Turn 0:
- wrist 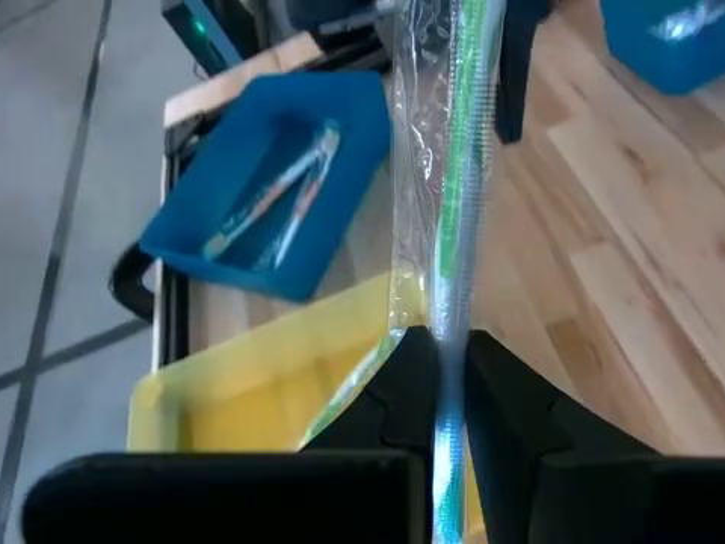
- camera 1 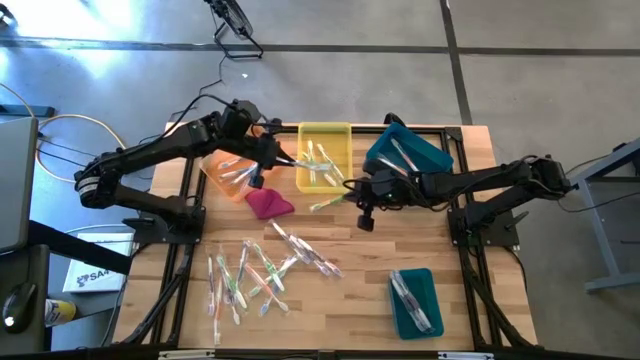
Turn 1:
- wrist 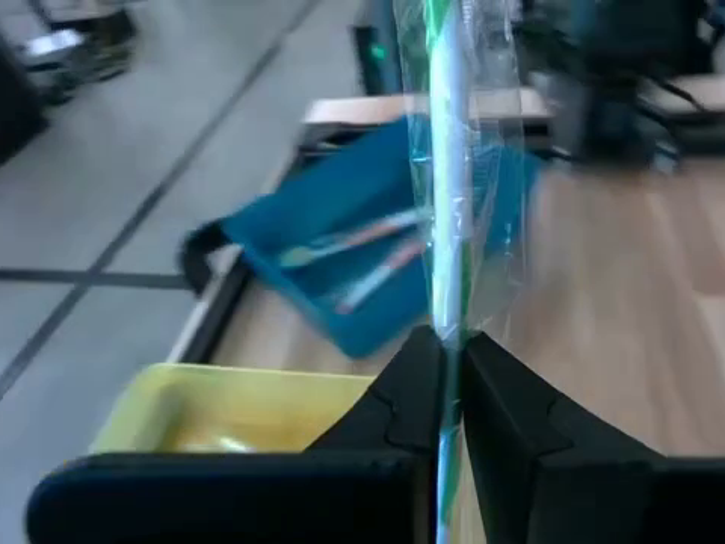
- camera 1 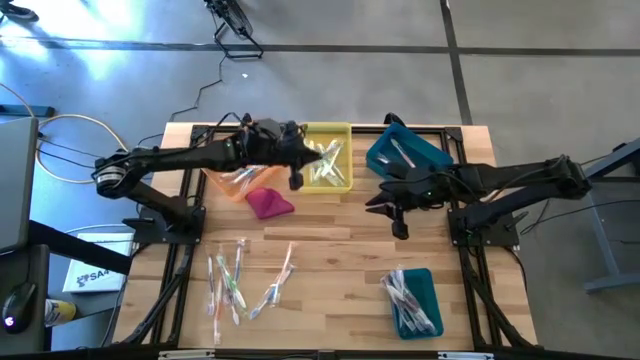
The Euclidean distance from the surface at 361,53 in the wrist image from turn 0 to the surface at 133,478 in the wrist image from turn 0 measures 67.5 centimetres.
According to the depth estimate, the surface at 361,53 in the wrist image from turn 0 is 64.0 centimetres from the camera.
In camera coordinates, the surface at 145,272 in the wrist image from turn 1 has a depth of 194.6 centimetres.
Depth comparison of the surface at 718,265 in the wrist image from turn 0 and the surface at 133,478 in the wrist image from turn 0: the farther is the surface at 718,265 in the wrist image from turn 0.
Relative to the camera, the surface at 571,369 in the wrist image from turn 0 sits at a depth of 34.5 centimetres.
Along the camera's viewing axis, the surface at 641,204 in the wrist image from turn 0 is 39.0 centimetres out.
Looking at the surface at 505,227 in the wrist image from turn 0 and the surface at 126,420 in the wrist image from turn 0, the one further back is the surface at 126,420 in the wrist image from turn 0.
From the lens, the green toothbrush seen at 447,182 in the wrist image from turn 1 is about 10.1 centimetres away.
